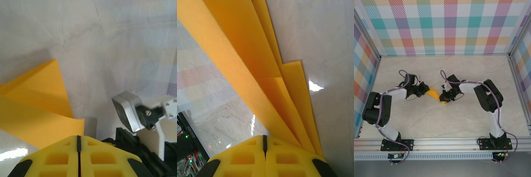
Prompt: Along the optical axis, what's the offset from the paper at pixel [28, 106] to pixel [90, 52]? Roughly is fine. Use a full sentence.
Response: The additional distance from the camera to pixel [90, 52], beyond the paper at pixel [28, 106], is 6 cm.

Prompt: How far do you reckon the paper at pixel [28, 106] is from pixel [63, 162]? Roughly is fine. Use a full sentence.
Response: Between the paper at pixel [28, 106] and pixel [63, 162], the distance is 6 cm.

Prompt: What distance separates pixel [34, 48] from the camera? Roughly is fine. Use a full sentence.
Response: The camera's distance to pixel [34, 48] comes out to 12 cm.

